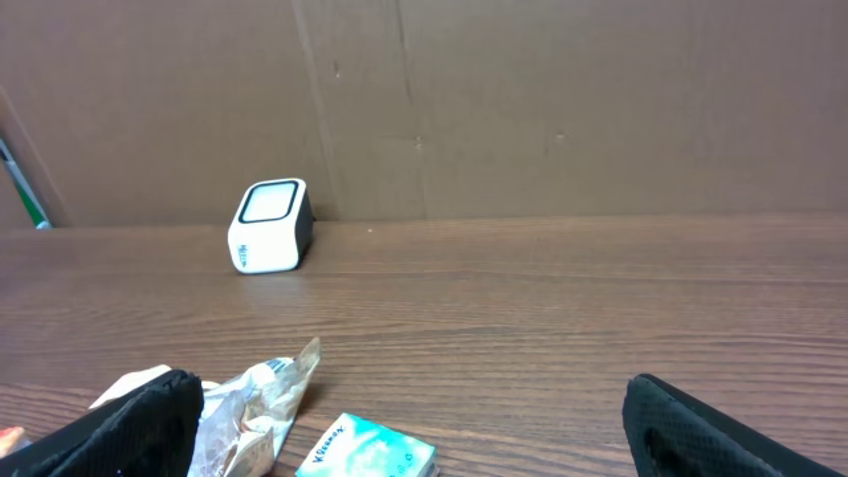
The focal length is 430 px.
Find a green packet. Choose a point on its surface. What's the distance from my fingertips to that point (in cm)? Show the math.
Where the fingertips would meet: pixel (419, 394), depth: about 9.5 cm
Green packet: pixel (361, 449), depth: about 26.5 cm
Forward = object depth - fingertip depth = 26.5 - 9.5 = 17.0 cm
Right of the fingertips: about -3.6 cm
Down from the fingertips: about 9.7 cm
Straight-line distance = sqrt(forward^2 + right^2 + down^2) = sqrt(17.0^2 + (-3.6)^2 + 9.7^2) = 19.9 cm
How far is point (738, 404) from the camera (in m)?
0.292
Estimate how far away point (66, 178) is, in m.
0.828
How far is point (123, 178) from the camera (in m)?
0.788
